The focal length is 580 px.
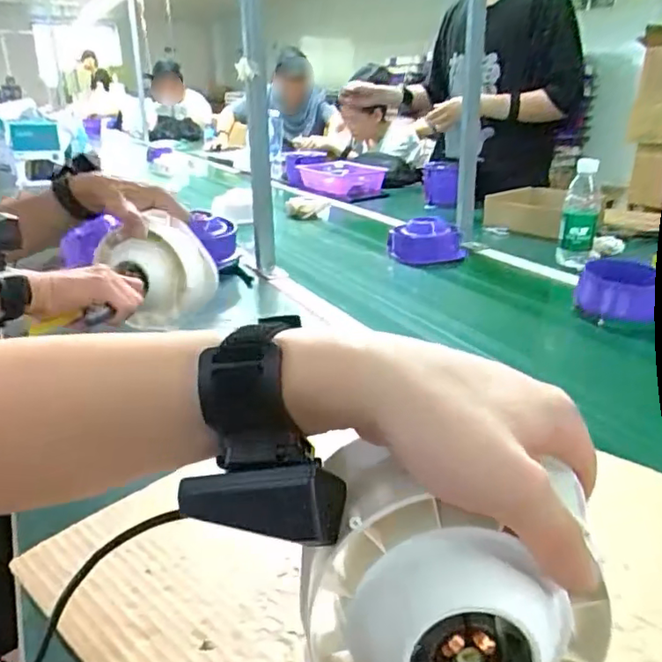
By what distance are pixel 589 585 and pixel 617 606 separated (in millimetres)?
157

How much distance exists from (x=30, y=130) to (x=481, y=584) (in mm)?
1999

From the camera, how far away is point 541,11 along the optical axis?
146.5cm

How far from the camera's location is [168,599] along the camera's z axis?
14.15 inches

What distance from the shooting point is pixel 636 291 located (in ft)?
2.728

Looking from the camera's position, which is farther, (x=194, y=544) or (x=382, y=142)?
(x=382, y=142)

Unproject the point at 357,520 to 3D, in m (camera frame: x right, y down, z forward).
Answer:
(0.011, 0.077, 0.238)

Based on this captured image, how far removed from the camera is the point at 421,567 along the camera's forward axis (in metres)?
0.230

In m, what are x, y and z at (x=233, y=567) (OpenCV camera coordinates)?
(-0.064, 0.156, 0.384)

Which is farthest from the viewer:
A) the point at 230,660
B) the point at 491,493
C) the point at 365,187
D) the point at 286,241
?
the point at 365,187

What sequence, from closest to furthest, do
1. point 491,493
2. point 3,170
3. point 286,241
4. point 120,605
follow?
1. point 491,493
2. point 120,605
3. point 286,241
4. point 3,170

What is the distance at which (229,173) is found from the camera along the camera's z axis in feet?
7.682

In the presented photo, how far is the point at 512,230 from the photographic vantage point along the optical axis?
1.360 m

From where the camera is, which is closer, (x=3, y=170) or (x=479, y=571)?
(x=479, y=571)

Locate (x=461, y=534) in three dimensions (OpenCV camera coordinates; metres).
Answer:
(0.054, 0.083, 0.238)

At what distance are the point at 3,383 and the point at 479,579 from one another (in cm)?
23.0

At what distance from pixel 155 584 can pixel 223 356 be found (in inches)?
8.29

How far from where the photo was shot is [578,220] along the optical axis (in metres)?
1.048

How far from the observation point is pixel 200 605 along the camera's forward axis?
355mm

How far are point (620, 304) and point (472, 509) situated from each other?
71.3 cm

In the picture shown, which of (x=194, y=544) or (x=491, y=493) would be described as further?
(x=194, y=544)

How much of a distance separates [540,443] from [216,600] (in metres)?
0.226

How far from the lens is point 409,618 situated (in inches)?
8.91
